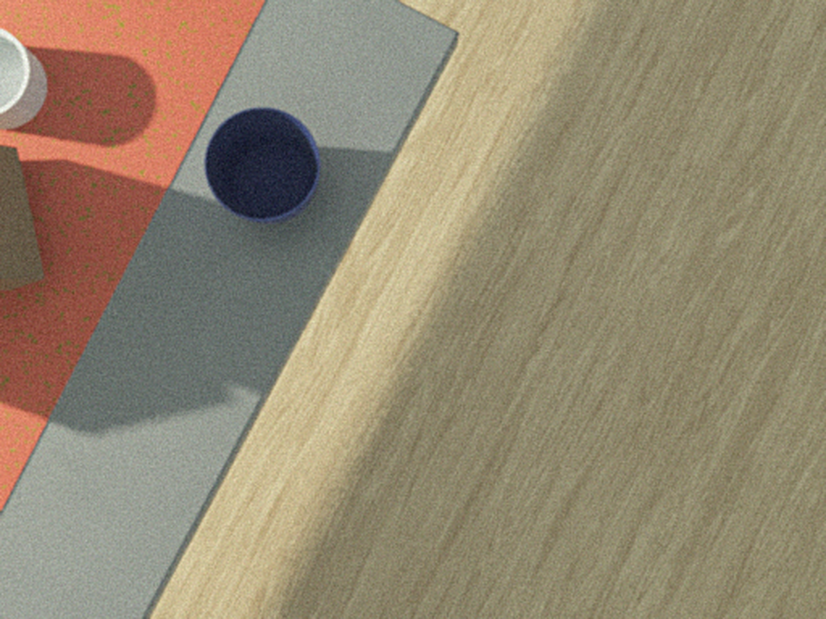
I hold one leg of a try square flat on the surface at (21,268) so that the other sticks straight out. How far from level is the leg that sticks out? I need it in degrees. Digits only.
24
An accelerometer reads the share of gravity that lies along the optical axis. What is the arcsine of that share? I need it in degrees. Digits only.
86
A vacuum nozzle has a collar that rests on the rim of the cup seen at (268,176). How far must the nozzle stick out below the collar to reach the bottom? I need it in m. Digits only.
0.052
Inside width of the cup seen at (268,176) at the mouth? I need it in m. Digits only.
0.065
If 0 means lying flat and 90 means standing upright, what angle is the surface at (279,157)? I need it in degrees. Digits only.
0
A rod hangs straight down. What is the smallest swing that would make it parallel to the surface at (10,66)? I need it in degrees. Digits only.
90
